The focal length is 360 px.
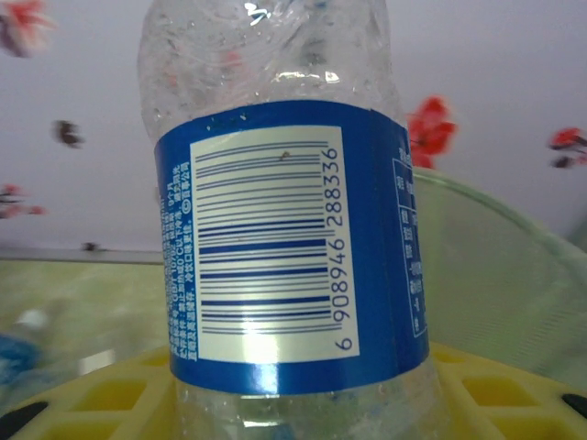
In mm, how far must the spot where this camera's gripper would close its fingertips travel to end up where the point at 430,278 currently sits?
287

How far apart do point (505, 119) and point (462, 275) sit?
21.9cm

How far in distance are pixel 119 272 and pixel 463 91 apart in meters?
0.56

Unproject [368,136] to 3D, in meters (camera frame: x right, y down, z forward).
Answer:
(0.013, -0.015, 0.065)

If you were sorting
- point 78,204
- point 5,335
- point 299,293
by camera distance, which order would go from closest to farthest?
point 299,293
point 5,335
point 78,204

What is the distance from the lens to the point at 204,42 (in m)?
0.07

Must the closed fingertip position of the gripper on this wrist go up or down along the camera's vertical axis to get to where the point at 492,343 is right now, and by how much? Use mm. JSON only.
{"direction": "down", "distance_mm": 69}

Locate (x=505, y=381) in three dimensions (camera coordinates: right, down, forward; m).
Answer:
(0.039, 0.030, 0.065)

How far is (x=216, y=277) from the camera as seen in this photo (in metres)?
0.06

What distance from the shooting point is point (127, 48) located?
383mm

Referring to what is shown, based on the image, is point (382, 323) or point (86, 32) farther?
point (86, 32)

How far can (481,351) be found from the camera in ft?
1.04

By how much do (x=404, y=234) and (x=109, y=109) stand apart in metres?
0.47

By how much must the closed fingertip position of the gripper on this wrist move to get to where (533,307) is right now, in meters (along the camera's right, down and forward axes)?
(0.174, 0.028, 0.168)

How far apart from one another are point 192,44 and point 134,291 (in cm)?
55.0

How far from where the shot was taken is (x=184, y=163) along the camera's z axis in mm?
66

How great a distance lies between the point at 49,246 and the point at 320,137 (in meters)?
0.72

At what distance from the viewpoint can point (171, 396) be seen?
0.07 metres

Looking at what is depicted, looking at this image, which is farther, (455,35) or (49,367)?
(49,367)

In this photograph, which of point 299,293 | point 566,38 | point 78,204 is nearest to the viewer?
point 299,293

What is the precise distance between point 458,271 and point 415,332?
28.8 centimetres

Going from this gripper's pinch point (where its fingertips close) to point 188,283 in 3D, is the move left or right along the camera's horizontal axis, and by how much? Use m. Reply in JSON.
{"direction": "left", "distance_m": 0.021}

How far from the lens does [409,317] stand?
2.55 inches

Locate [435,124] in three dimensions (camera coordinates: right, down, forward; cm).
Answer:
(16.8, -11.7, 43.0)

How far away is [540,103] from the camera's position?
402mm

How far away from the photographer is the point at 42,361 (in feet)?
1.54
